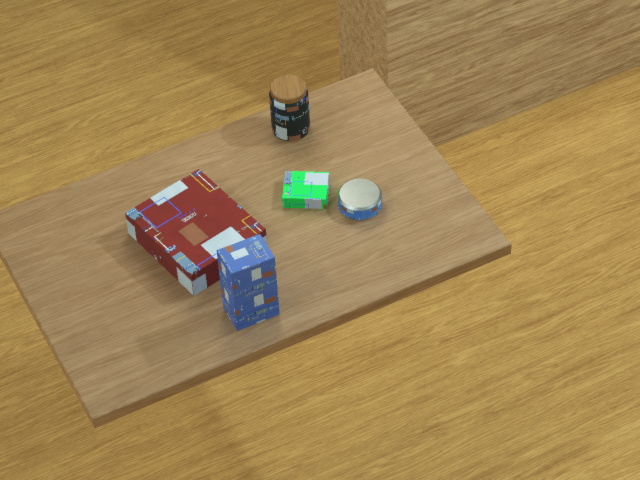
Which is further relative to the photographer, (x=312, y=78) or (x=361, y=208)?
(x=312, y=78)

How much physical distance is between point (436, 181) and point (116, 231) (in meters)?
0.628

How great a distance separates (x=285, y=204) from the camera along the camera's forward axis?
3950 millimetres

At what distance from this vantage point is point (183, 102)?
17.621 feet

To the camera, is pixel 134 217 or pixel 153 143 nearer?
pixel 134 217

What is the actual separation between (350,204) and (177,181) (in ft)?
1.102

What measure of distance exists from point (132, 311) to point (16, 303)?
1.193 meters

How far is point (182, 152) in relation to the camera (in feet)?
13.354

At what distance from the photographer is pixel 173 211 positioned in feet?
12.736

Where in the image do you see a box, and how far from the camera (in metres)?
(305, 190), 3.949 metres

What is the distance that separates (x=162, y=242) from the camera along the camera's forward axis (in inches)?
150.78

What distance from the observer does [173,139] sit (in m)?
5.280

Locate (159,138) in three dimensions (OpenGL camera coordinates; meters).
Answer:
(-0.414, 0.262, -5.285)

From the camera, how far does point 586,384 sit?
4.694 meters

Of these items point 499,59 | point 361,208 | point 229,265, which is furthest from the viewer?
point 499,59

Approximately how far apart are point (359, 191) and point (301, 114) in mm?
214

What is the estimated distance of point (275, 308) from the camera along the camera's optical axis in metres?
3.760

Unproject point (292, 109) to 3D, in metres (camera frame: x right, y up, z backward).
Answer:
(-0.054, 0.255, -4.007)
